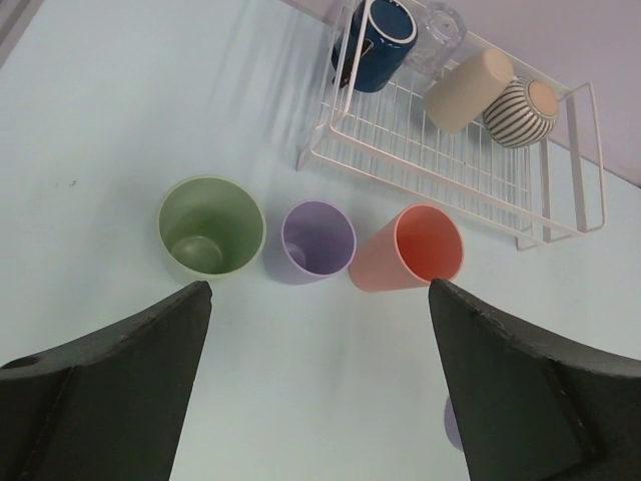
- If you edit the photo so the pale green plastic tumbler and the navy mug seen at (391,27) trade places, would the pale green plastic tumbler then be on the left or right of the navy mug seen at (391,27)?
= right
- With image x growing to the right, if the target is the ribbed beige mug seen at (473,85) and the gripper is at the pale green plastic tumbler, is the error (target x minus gripper x) positive or negative?
= positive
- A horizontal line sweeps up the photo from the bottom edge. Which of the pale green plastic tumbler or the ribbed beige mug seen at (473,85) does it touch first?
= the pale green plastic tumbler
